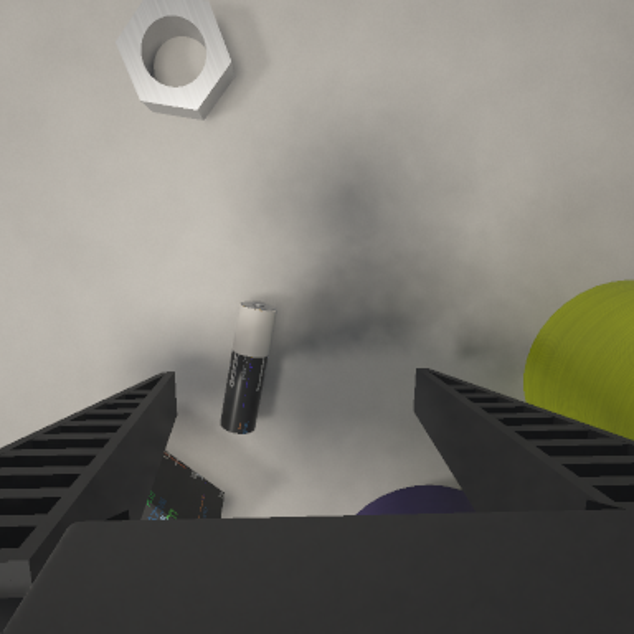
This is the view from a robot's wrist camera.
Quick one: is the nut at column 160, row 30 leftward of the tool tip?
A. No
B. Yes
B
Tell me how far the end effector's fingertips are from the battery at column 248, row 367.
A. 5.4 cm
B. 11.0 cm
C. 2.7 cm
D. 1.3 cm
C
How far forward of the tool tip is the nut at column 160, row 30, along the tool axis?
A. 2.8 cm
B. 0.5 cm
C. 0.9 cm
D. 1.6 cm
A
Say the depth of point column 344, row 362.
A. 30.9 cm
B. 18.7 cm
B
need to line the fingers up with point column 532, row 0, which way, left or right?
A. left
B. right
B
